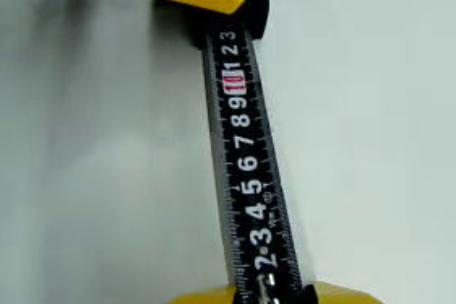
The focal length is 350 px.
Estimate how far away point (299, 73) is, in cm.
17.0
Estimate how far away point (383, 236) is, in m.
0.134
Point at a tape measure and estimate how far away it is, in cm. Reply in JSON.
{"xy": [252, 204], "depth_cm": 12.6}
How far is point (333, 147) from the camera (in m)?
0.152
